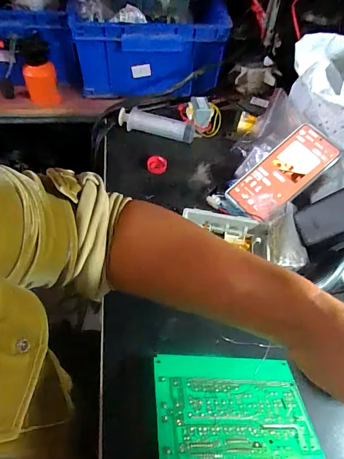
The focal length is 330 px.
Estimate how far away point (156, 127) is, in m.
0.563
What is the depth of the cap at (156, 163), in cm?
53.9
